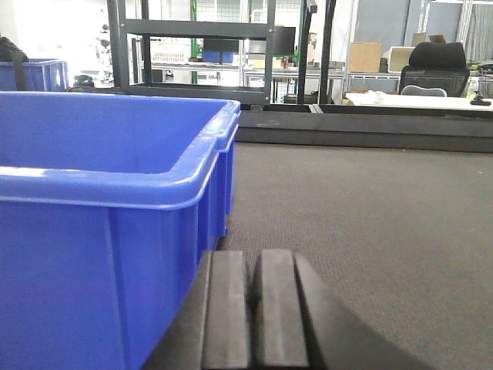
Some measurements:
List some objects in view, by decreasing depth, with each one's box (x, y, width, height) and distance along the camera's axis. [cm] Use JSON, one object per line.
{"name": "black metal frame", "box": [107, 0, 169, 105], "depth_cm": 165.5}
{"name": "blue plastic bin", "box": [0, 59, 69, 33], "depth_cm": 160.2}
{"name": "black metal frame", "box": [236, 105, 257, 48], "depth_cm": 99.3}
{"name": "blue plastic bin", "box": [0, 92, 240, 278], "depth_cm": 19.9}

